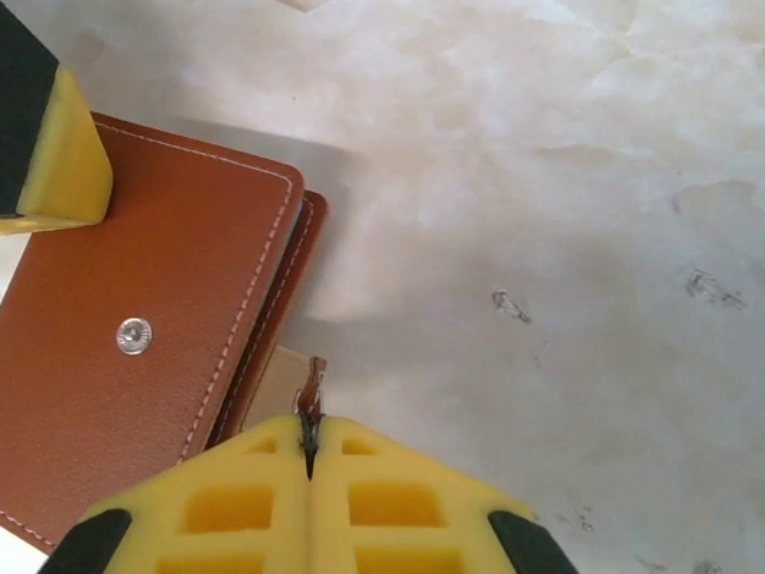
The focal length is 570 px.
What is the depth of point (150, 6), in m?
0.18
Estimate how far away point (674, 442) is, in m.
0.14
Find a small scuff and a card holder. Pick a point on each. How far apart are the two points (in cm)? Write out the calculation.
Small scuff: pixel (705, 286), depth ≈ 14.9 cm
Card holder: pixel (188, 274), depth ≈ 14.0 cm
Offset in the image plane ≈ 13.5 cm
Depth offset = 14.9 - 14.0 = 0.9 cm
Straight-line distance = √(offset in the image plane² + depth offset²) = √(13.5² + 0.9²) = 13.5 cm
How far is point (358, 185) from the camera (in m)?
0.16
